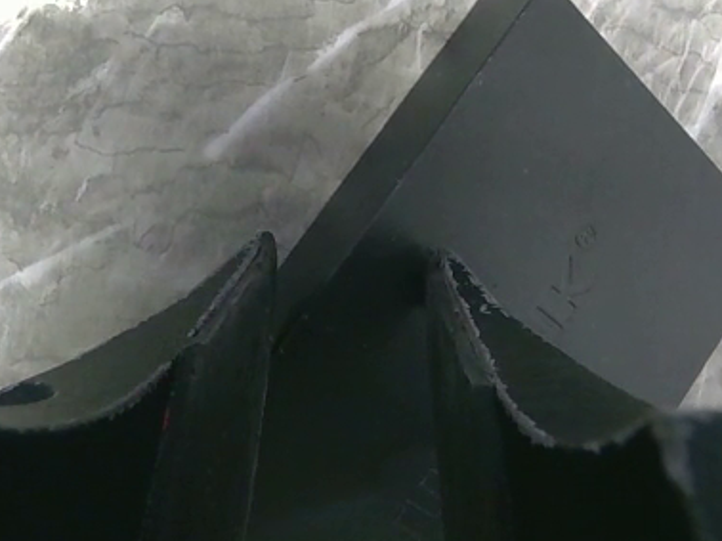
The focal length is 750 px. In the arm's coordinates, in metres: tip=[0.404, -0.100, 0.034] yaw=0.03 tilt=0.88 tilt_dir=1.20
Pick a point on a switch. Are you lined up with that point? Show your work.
Switch: pixel (575, 188)
Where the gripper would land, going straight down: (351, 262)
Gap right in the picture ≈ 0.050 m
Gap up in the picture ≈ 0.013 m
Picture right, in the arm's axes = (cos(yaw), sin(yaw)) = (cos(0.03), sin(0.03)) = (1.000, 0.030)
Picture up, in the arm's axes = (-sin(yaw), cos(yaw)) = (-0.030, 1.000)
Move = gap right * picture right + gap up * picture up = 0.050 * (1.000, 0.030) + 0.013 * (-0.030, 1.000) = (0.050, 0.014) m
Goal = tip + move = (0.404, -0.100) + (0.050, 0.014) = (0.454, -0.086) m
Length of the move = sqrt(0.050^2 + 0.014^2) = 0.052 m
Lined up (within 0.02 m)? 0.052 >= 0.02, so no
